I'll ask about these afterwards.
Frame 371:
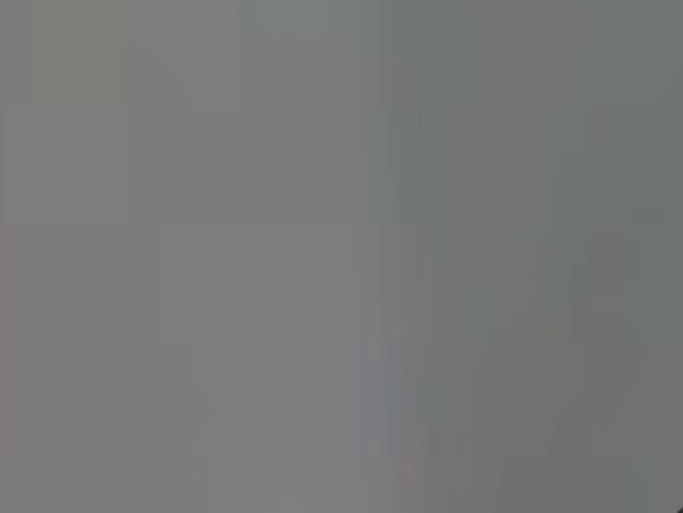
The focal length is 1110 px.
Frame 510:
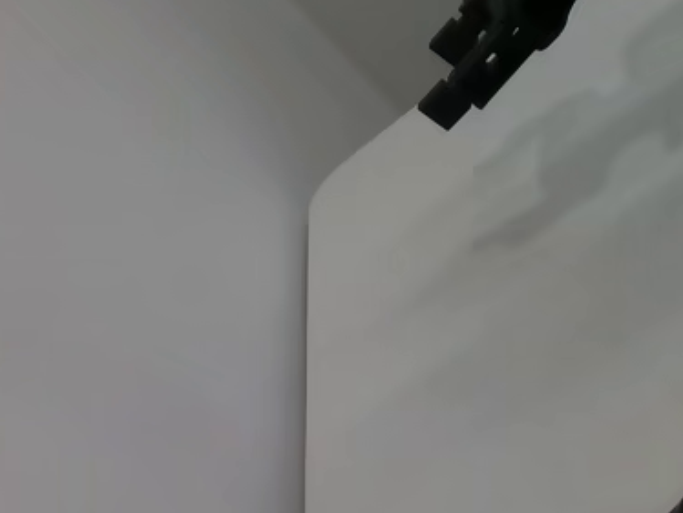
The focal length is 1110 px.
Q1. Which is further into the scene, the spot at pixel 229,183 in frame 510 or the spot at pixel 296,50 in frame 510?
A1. the spot at pixel 296,50 in frame 510

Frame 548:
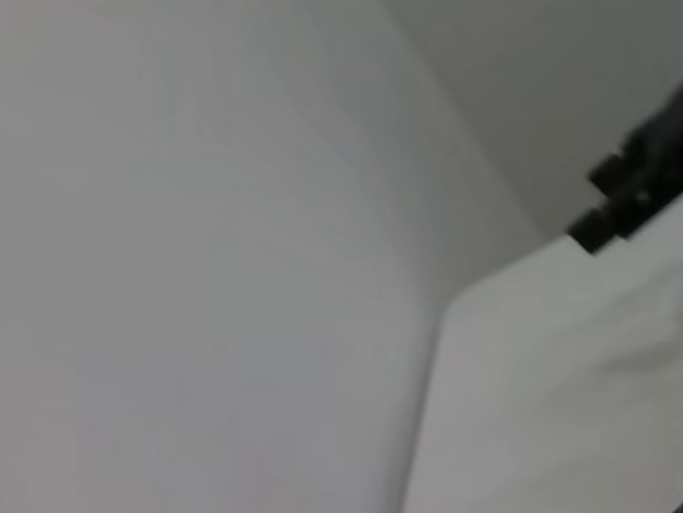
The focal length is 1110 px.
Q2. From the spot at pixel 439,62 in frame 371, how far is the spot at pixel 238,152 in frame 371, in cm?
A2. around 9.3 cm

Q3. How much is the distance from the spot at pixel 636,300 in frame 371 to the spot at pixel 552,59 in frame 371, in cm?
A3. around 10.7 cm

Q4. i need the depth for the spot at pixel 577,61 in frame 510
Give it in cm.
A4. around 61.5 cm

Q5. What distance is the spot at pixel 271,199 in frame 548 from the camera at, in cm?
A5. around 68.4 cm

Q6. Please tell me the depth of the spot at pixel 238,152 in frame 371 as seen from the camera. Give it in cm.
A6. around 40.5 cm

